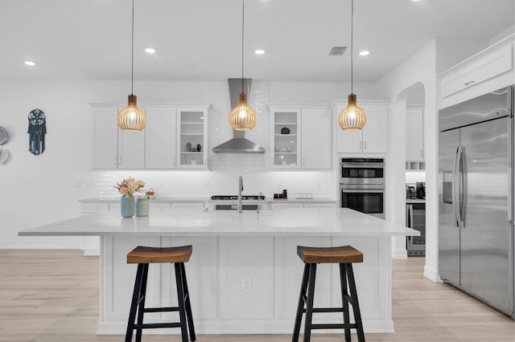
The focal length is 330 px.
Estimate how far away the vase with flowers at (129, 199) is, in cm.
284.6
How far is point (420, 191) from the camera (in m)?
5.953
